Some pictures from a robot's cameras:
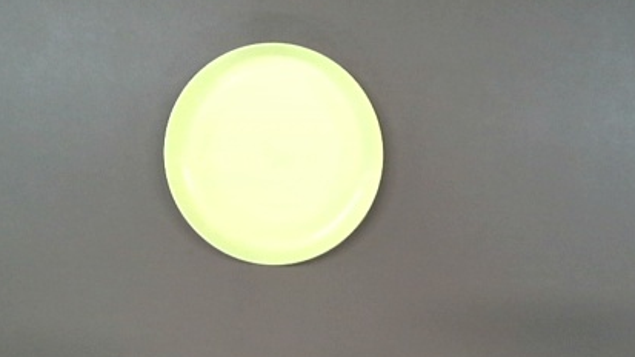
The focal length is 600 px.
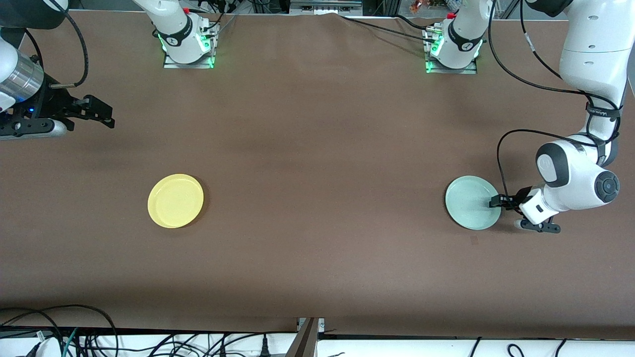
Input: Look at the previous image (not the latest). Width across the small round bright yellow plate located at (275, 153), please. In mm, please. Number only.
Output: 188
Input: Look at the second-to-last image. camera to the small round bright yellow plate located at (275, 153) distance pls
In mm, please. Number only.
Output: 515
